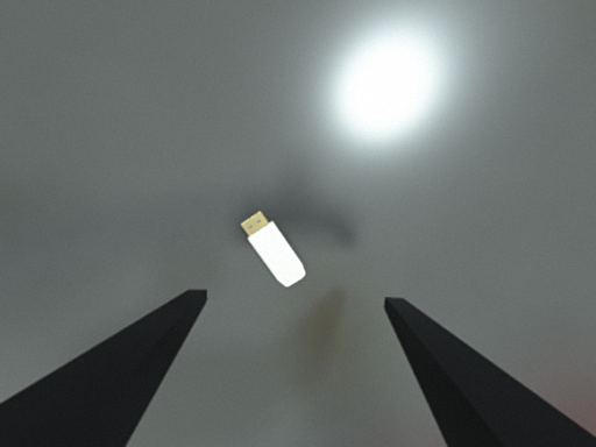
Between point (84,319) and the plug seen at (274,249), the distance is 6 inches.
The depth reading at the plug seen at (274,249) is 6 inches.
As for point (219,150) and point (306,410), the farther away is point (306,410).
